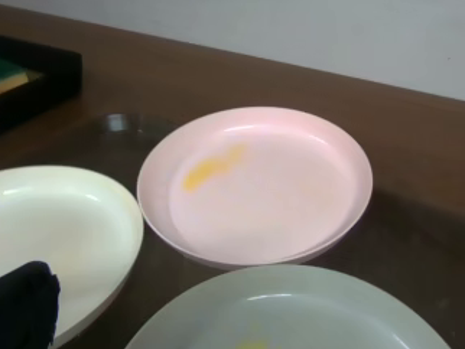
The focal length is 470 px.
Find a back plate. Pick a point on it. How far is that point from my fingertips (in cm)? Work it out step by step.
Where the fingertips would meet: at (276, 288), depth ≈ 9.5 cm
Back plate: at (251, 183), depth ≈ 40.3 cm
Forward = object depth − fingertip depth = 40.3 − 9.5 = 30.8 cm
Right of the fingertips ≈ -2.1 cm
Down from the fingertips ≈ 2.3 cm
Distance = √(forward² + right² + down²) = √(30.8² + (-2.1)² + 2.3²) = 31.0 cm
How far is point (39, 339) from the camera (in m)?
0.089
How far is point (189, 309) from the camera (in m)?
0.278
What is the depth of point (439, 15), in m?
0.572
